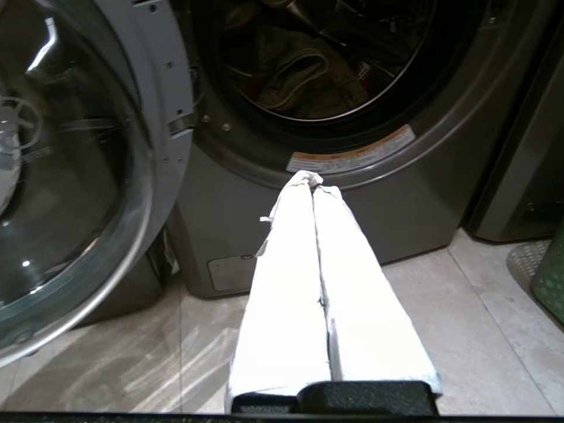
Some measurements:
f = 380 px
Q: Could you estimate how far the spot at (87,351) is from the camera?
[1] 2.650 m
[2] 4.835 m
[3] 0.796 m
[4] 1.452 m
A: [3]
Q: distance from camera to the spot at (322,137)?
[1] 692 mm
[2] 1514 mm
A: [1]
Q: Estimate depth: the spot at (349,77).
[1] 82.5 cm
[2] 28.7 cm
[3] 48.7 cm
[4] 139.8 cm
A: [1]
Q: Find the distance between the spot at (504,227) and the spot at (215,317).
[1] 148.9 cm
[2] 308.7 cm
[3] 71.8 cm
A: [3]
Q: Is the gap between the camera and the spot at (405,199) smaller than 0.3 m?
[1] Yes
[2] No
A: [2]
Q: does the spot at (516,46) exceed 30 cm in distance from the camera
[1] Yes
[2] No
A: [1]
